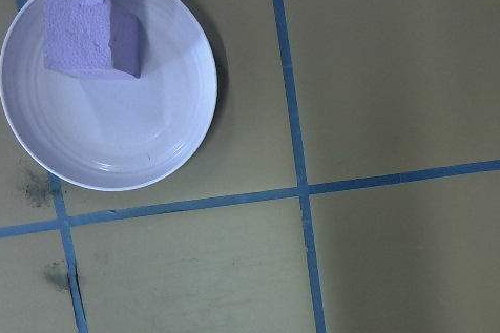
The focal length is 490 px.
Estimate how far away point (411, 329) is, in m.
0.502
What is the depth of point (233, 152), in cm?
47.7
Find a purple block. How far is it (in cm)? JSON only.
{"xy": [90, 30], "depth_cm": 39.9}
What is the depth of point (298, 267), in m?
0.492
